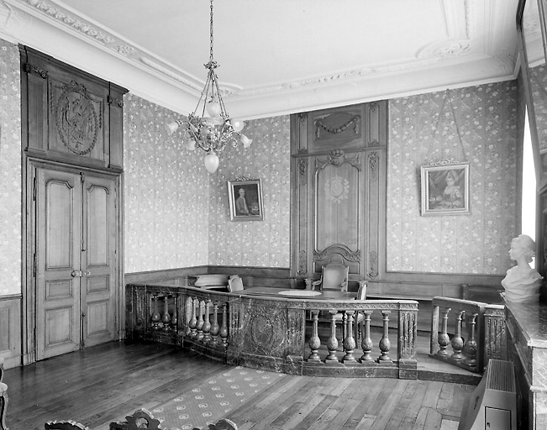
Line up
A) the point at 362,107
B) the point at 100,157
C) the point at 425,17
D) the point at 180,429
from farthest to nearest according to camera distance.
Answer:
1. the point at 362,107
2. the point at 100,157
3. the point at 425,17
4. the point at 180,429

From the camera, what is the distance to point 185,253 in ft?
29.7

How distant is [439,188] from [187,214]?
499 centimetres

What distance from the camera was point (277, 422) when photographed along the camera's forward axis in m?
4.04

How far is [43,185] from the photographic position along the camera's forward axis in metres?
6.14

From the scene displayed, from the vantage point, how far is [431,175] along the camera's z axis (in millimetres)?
7691

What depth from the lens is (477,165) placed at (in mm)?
7438

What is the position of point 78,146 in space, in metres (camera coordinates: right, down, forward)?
(-3.01, -1.06, 6.70)

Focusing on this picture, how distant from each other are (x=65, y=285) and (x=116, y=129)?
270 centimetres

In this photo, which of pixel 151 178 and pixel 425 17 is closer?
pixel 425 17

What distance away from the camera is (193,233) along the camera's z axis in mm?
9344

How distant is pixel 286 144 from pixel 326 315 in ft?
11.6

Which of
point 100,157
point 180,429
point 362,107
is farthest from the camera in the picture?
point 362,107

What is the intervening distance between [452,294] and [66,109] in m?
6.96

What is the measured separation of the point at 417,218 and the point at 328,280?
1992 millimetres

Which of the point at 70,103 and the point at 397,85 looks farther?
the point at 397,85

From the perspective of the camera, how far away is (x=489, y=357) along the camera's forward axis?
505 cm

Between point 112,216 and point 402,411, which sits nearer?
point 402,411

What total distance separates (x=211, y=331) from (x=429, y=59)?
563 centimetres

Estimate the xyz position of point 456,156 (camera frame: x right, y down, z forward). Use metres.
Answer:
(3.21, -1.02, 7.60)

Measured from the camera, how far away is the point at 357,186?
836cm

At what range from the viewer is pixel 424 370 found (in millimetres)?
5230

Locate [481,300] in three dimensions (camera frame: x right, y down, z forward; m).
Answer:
(3.48, 1.43, 7.27)
